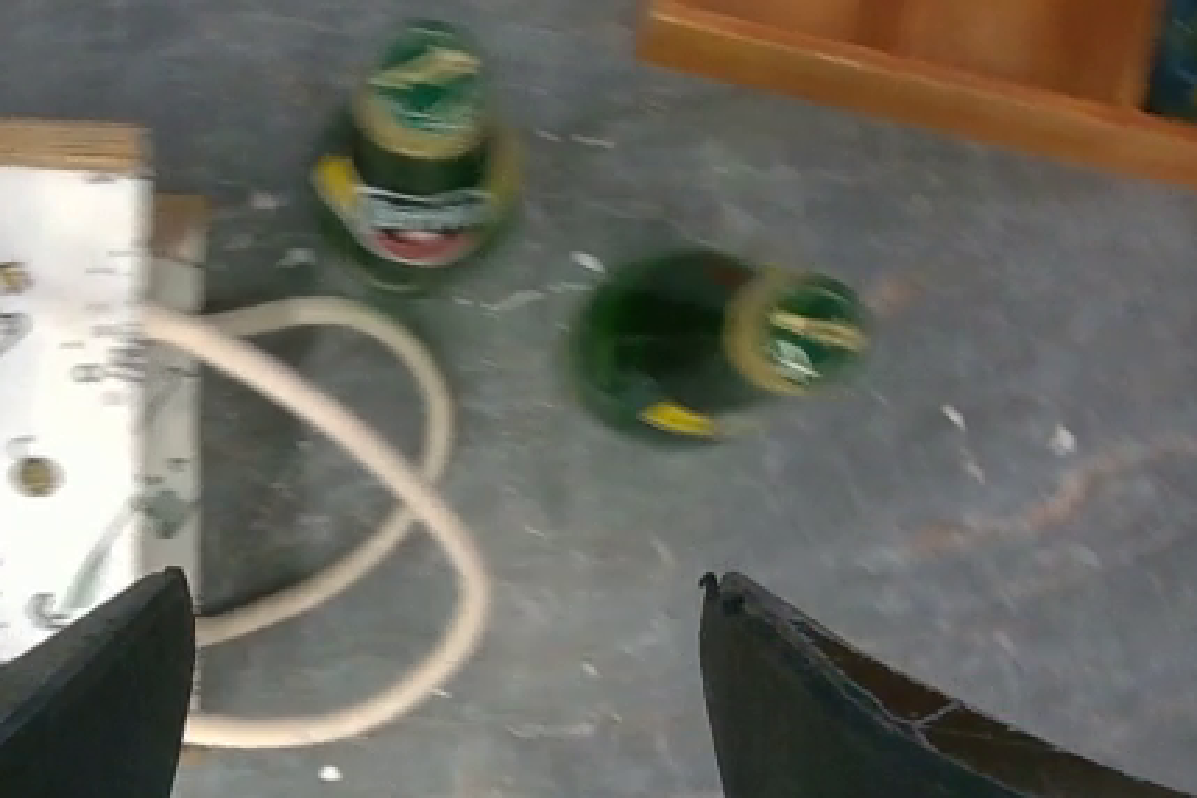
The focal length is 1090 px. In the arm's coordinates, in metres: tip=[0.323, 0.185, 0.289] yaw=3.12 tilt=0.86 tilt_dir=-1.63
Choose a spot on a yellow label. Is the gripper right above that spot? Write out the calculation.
Yellow label: pixel (671, 417)
Spot straight below the gripper: (425, 528)
Gap right in the picture ≈ 0.070 m
Gap up in the picture ≈ 0.033 m
Picture right, in the arm's axes = (cos(yaw), sin(yaw)) = (cos(3.12), sin(3.12)) = (-1.000, 0.022)
Picture up, in the arm's axes = (-sin(yaw), cos(yaw)) = (-0.022, -1.000)
Move = gap right · picture right + gap up · picture up = 0.070 · (-1.000, 0.022) + 0.033 · (-0.022, -1.000) = (-0.071, -0.031) m
Goal = tip + move = (0.323, 0.185) + (-0.071, -0.031) = (0.252, 0.154) m
Distance to move = √((-0.071)² + (-0.031)²) = 0.077 m
Lined up (within 0.02 m)? 0.077 ≥ 0.02, so no
